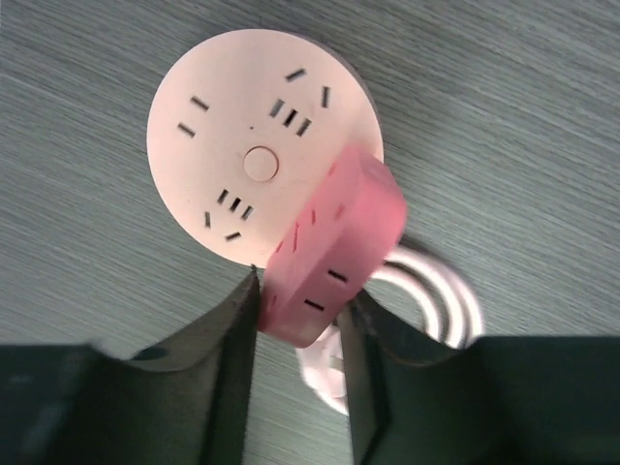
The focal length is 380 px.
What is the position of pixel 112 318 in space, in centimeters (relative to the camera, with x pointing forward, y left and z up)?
(24.8, 13.0, -5.5)

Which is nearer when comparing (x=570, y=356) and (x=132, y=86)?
(x=570, y=356)

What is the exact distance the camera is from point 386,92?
0.166 metres

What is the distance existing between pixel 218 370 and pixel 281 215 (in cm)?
9.4

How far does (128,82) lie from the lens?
0.591 ft

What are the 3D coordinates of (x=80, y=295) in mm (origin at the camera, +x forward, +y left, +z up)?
(243, 149, -40)

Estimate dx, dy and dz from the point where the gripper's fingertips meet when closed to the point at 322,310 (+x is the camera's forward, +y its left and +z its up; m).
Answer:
(-0.034, -0.007, -0.005)

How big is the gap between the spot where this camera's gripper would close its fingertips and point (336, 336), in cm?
7.1

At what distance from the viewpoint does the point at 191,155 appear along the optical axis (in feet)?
0.508

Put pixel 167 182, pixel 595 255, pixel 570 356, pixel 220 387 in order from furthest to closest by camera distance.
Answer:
1. pixel 595 255
2. pixel 167 182
3. pixel 220 387
4. pixel 570 356

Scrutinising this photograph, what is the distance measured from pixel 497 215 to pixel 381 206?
4.14 inches

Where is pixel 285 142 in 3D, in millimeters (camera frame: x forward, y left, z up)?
(147, 10, 35)

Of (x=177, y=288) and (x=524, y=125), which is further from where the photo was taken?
(x=177, y=288)

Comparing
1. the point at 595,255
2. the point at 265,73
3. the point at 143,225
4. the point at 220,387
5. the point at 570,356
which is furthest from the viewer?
the point at 143,225

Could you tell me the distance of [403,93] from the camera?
165 mm

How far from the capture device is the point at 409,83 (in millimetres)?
163

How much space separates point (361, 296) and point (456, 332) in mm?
120

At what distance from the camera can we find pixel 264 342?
0.238 m

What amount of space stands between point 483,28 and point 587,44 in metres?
0.040

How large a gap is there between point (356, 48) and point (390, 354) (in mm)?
135

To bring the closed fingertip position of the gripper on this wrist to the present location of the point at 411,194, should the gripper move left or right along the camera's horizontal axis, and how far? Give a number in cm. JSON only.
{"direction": "right", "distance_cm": 5.2}

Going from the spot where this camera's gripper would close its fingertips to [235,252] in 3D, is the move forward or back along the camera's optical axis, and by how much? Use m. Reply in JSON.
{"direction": "forward", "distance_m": 0.021}

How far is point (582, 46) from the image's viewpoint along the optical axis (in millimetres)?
148

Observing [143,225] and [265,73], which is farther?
[143,225]

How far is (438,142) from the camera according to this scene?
172 millimetres

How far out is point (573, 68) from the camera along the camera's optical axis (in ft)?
0.499

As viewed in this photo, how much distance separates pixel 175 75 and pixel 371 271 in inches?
4.12
